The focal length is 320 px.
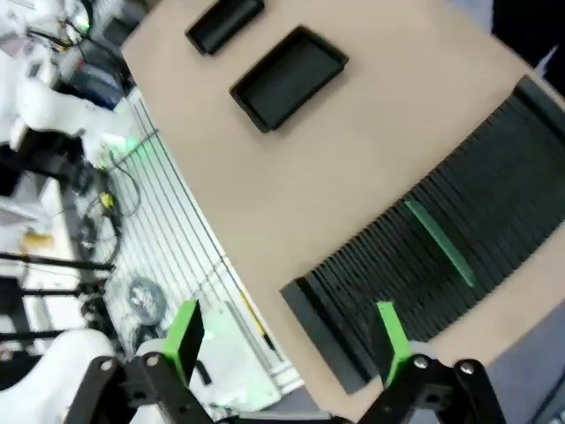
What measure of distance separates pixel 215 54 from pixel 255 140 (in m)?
0.262

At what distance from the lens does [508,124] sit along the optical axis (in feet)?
1.142

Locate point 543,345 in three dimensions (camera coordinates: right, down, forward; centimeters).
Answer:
(109.1, 52.8, 92.1)

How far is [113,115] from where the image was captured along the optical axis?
882 mm

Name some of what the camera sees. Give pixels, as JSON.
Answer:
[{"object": "BCB", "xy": [439, 241]}]

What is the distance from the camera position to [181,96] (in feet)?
2.132

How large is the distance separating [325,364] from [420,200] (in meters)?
0.274

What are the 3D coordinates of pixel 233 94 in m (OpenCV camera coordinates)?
(-0.092, -0.232, 0.547)

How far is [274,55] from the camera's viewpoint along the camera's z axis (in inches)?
20.88

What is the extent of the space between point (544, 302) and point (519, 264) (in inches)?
3.02

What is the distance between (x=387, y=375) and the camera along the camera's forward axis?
3.85 inches

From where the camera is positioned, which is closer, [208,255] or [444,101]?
[444,101]

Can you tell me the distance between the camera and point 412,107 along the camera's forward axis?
0.434 metres

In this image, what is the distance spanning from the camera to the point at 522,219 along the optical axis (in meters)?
0.330

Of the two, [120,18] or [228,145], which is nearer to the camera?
[228,145]

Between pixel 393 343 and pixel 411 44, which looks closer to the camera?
pixel 393 343

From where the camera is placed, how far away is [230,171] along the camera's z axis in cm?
55.8

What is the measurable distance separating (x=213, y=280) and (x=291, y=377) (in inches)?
10.94
